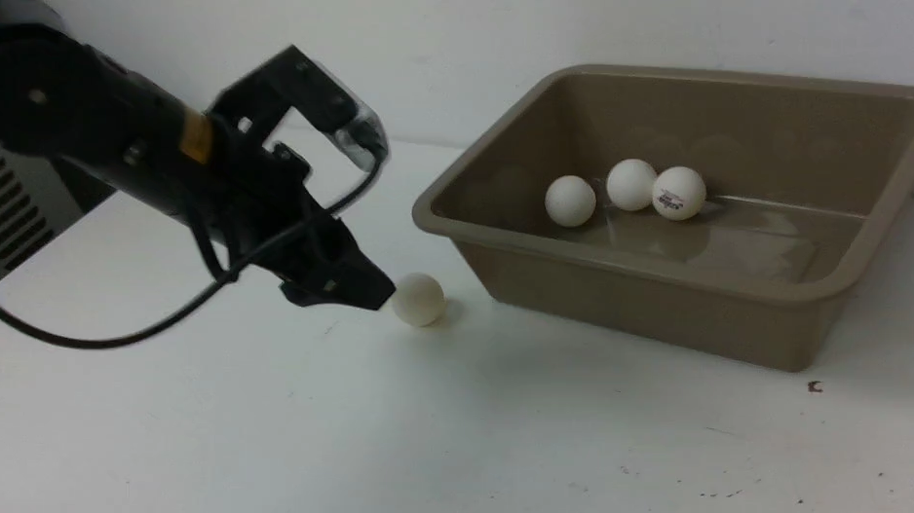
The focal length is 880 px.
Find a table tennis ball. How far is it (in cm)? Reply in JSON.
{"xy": [571, 195], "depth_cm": 70.1}
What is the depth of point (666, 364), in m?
0.58
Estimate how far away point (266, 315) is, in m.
0.73
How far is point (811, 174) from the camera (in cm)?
64.8
